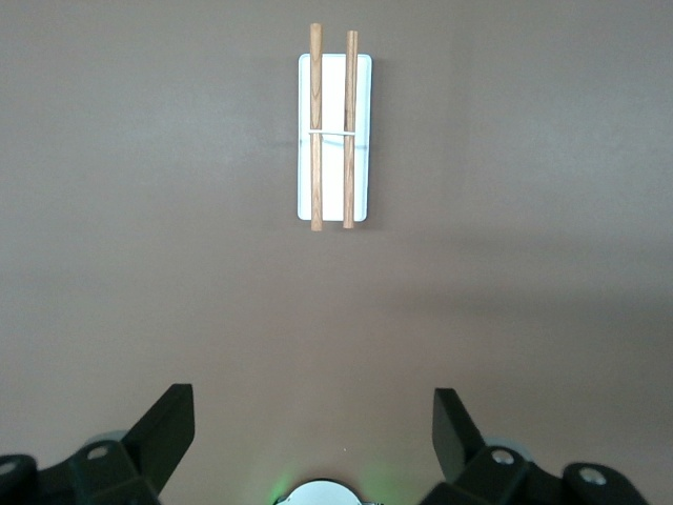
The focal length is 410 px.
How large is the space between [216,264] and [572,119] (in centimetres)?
58.7

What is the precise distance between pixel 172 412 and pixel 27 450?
2.784ft

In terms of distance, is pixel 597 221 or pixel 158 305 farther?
pixel 158 305

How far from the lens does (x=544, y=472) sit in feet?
0.348

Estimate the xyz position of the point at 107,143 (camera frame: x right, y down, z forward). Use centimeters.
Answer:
(-36.3, -17.8, 63.3)

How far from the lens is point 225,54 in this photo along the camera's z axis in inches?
23.73

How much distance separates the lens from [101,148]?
2.083ft

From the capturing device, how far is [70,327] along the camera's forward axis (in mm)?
690

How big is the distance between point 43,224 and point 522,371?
82.0cm

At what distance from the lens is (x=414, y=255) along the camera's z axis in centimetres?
64.2

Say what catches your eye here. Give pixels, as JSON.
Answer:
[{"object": "rack", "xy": [333, 136]}]

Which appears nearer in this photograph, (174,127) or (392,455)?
(174,127)

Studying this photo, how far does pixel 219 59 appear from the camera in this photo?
60.5cm

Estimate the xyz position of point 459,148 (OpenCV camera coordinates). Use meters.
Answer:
(0.179, -0.162, 0.610)

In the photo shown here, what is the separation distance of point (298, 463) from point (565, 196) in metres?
0.627

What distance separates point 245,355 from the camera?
0.686 metres

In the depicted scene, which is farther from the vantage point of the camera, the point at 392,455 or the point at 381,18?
the point at 392,455

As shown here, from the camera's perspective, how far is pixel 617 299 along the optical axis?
636 millimetres
